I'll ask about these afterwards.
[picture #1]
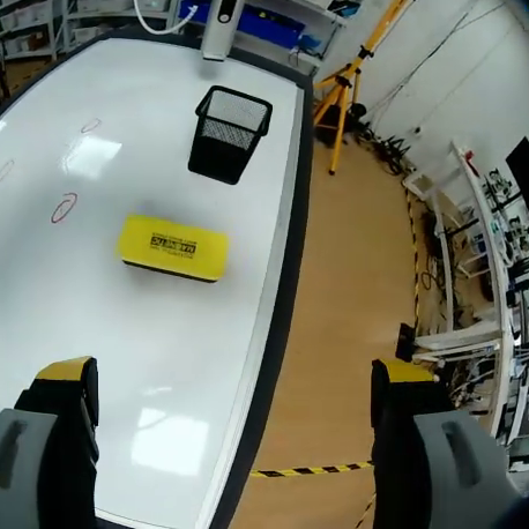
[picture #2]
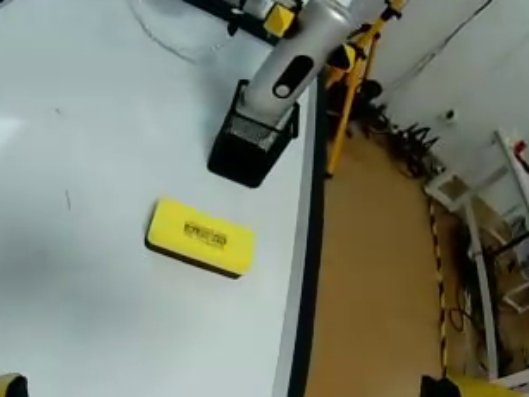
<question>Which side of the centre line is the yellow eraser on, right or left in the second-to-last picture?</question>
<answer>left</answer>
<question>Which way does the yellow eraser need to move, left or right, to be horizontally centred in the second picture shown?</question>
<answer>right</answer>
